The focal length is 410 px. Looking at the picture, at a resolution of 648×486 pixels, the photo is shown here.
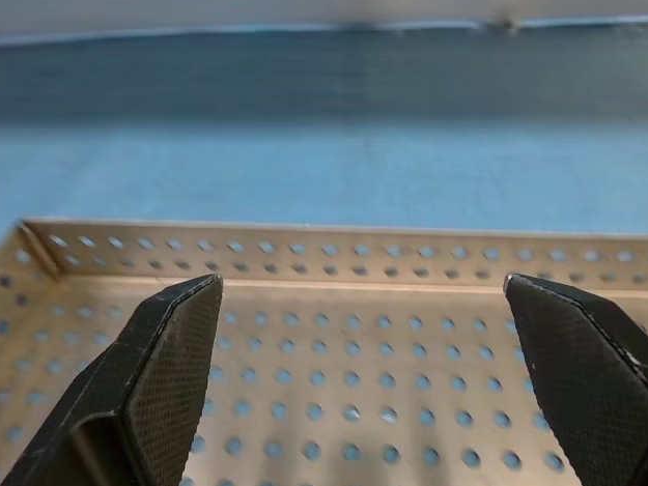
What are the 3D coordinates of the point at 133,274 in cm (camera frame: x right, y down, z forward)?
(-10.4, 1.7, 22.0)

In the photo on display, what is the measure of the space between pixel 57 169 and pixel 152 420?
306 millimetres

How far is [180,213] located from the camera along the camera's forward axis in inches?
10.21

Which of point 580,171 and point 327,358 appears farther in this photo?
point 580,171

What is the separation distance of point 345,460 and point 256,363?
0.057m

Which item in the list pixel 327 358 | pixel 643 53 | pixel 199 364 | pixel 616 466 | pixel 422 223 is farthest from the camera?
pixel 643 53

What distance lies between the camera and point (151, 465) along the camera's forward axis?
0.062 m

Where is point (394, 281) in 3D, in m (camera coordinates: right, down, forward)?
(0.037, 0.020, 0.216)

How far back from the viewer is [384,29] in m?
0.470

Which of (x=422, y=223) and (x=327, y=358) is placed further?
(x=422, y=223)

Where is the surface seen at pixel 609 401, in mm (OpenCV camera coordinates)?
(46, 25, 66)

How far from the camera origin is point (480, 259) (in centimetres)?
20.8

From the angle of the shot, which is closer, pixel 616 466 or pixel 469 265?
pixel 616 466

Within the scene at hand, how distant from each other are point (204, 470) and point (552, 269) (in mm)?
186

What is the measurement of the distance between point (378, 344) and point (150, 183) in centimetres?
19.4

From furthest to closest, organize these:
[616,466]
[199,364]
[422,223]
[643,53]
[643,53] → [422,223] → [199,364] → [616,466]

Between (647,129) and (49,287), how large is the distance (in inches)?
16.70

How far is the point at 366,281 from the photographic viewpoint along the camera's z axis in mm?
216

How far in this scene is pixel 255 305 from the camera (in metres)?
0.208

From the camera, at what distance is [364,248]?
0.207 meters

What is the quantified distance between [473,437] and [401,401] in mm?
30

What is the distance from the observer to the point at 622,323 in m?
0.070

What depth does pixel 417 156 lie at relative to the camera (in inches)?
11.72
